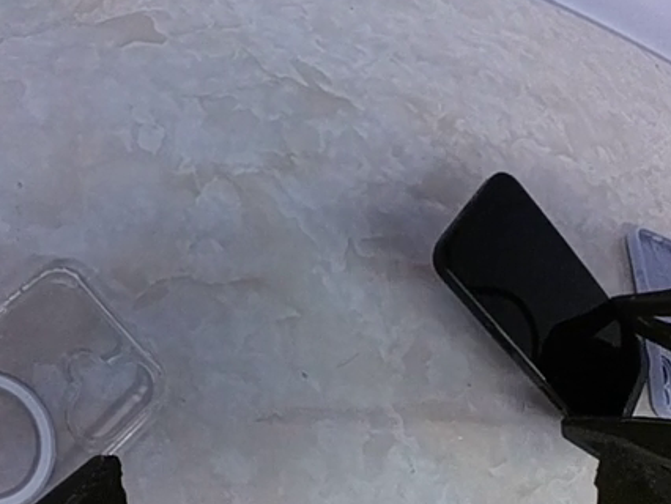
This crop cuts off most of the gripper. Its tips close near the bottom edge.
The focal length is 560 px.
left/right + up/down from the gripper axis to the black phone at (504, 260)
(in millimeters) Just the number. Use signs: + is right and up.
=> +68, -41
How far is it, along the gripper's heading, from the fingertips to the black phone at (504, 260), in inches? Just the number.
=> 5.9
